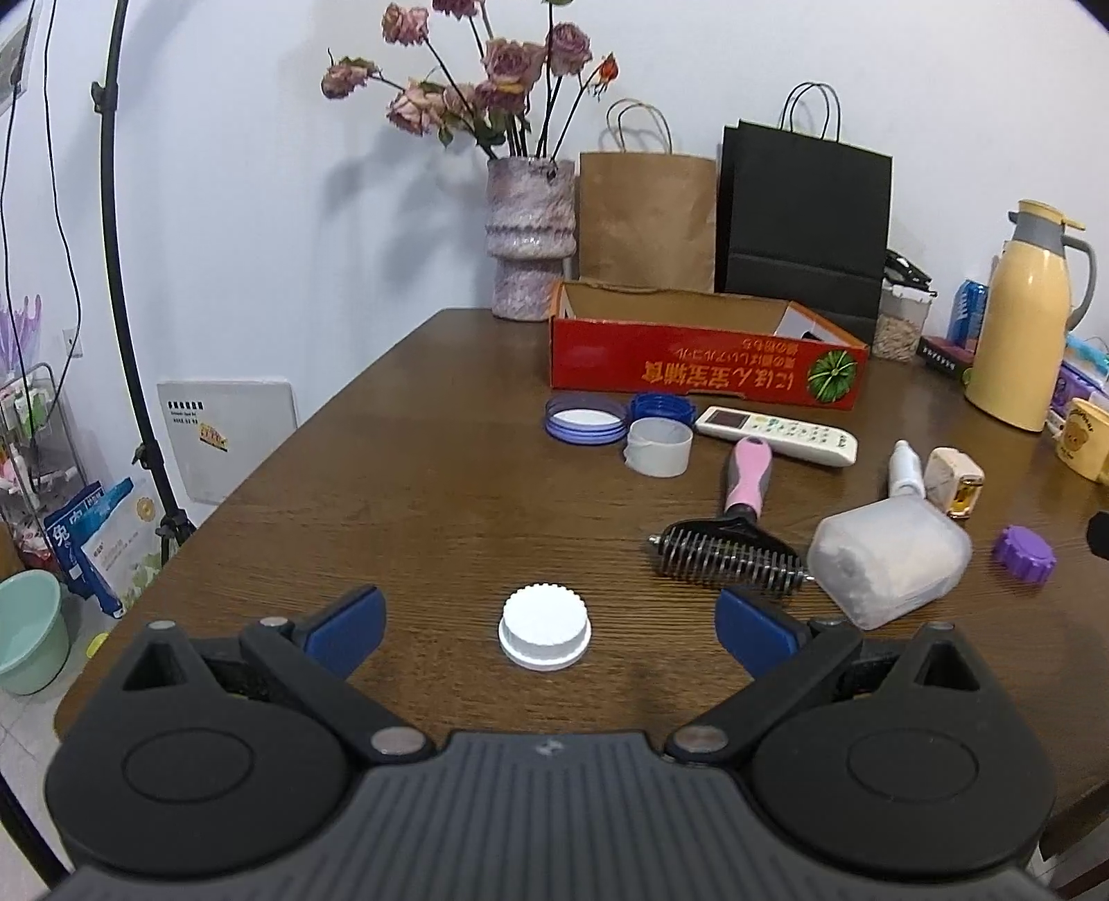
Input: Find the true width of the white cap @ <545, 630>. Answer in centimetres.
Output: Approx. 3.9 cm
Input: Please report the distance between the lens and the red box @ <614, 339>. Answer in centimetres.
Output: Approx. 45.4 cm
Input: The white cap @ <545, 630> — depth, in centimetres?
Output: Approx. 20.6 cm
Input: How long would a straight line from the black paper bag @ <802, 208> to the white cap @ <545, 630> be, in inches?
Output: Approx. 26.7 in
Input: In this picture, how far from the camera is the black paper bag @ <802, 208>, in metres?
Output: Approx. 0.598 m
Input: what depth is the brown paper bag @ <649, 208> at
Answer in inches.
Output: Approx. 26.4 in
